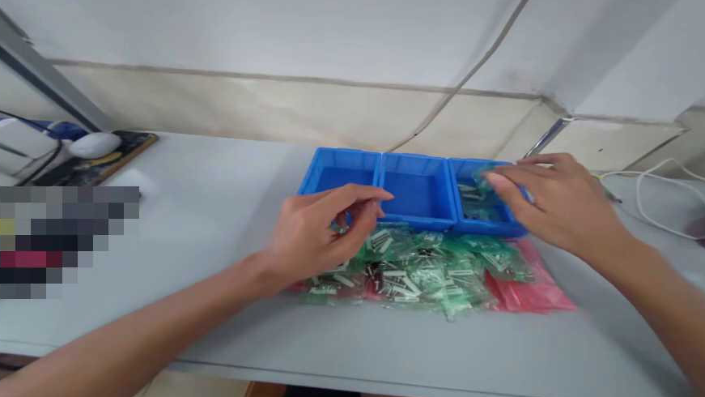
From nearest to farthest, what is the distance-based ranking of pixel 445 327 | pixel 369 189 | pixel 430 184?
pixel 369 189 → pixel 445 327 → pixel 430 184

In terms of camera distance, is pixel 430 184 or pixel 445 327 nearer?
pixel 445 327

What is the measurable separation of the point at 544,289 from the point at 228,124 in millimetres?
611

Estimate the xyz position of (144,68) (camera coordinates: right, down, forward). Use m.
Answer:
(-0.362, -0.302, 0.447)

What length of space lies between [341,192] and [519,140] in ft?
1.438

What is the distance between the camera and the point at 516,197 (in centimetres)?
24.6

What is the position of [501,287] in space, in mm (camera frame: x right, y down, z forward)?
(156, 122, 267)

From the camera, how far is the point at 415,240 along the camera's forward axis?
0.292m

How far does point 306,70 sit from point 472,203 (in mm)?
391

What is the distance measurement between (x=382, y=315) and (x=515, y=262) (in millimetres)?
167

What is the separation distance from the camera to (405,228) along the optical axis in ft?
1.033

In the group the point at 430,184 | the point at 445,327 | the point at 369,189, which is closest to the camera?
the point at 369,189

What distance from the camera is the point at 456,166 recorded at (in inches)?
15.41

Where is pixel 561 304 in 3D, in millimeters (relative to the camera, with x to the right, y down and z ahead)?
(218, 145, 265)

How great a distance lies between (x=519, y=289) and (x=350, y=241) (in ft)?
0.663

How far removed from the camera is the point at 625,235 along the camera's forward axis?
0.673ft

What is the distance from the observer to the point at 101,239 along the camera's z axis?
39.2cm

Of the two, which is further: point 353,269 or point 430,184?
point 430,184

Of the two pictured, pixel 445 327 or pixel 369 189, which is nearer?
pixel 369 189

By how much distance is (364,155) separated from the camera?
0.383 m

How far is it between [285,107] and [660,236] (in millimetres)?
659

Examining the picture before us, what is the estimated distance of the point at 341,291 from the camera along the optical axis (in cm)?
27.0

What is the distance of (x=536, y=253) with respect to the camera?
12.36 inches
